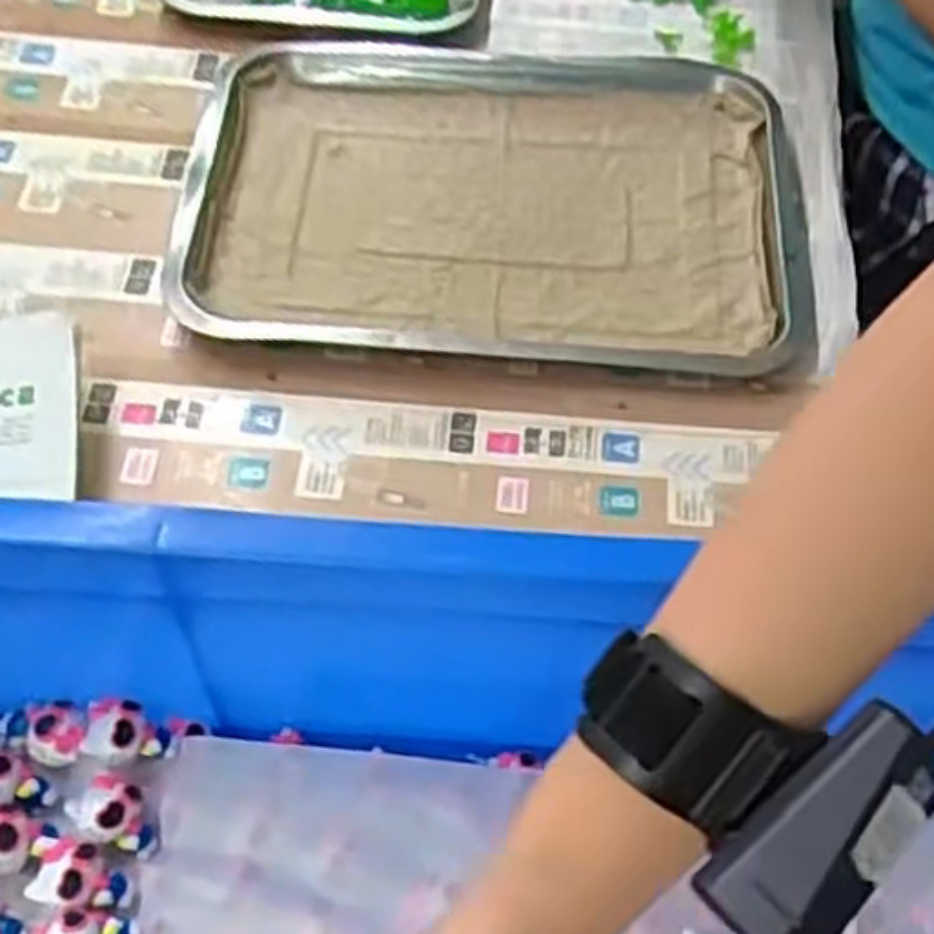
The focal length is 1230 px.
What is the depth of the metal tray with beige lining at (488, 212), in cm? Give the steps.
Edges: (182, 188), (806, 228)
Actual size ≈ 37.3 cm
Size in pixels = √((806 − 182)² + (228 − 188)²) = 625 px
Distance from the camera = focal length × actual size / size in pixels = 1230 × 37.3 / 625 = 73.4 cm
